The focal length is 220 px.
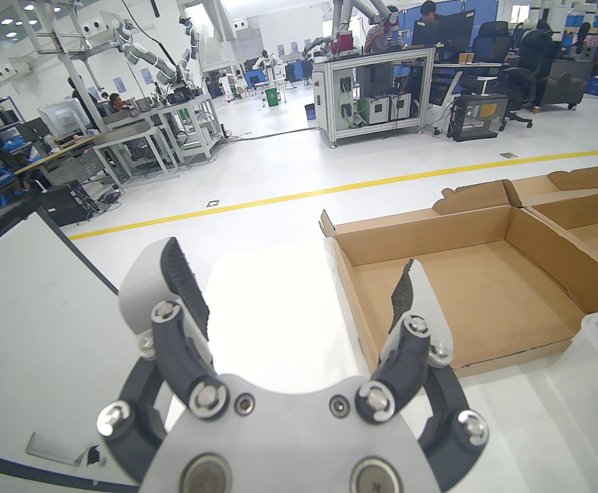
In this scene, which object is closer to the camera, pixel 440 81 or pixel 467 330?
pixel 467 330

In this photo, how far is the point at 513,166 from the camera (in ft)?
6.182

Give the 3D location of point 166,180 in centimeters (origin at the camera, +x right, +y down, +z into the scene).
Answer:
(-179.3, -98.1, 312.6)

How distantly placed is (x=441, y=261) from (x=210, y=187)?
8.825 ft

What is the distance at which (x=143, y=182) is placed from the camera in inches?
127.92

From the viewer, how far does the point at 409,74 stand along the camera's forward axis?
109.31 inches

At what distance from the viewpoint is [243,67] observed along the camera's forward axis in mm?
5909

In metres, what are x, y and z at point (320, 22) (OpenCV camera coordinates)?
(0.653, -5.186, 4.781)

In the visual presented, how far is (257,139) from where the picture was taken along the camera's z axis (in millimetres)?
3847

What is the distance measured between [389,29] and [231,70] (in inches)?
191.52

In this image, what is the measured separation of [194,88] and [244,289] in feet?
14.396

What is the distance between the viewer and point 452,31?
83.13 inches

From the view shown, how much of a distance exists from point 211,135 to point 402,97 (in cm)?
305.1

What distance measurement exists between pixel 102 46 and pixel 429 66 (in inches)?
179.46

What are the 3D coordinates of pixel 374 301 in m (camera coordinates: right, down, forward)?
(0.127, 0.080, 0.340)

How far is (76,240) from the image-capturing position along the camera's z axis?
225.7cm

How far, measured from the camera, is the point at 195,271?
1573 millimetres

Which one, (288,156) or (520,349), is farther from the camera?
(288,156)

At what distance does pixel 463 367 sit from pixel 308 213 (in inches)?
67.04

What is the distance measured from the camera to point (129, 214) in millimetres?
2516

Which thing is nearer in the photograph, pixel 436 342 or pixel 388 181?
pixel 436 342

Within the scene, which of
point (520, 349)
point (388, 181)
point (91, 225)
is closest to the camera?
point (520, 349)

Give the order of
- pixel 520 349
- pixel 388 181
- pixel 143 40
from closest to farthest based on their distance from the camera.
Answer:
1. pixel 520 349
2. pixel 388 181
3. pixel 143 40
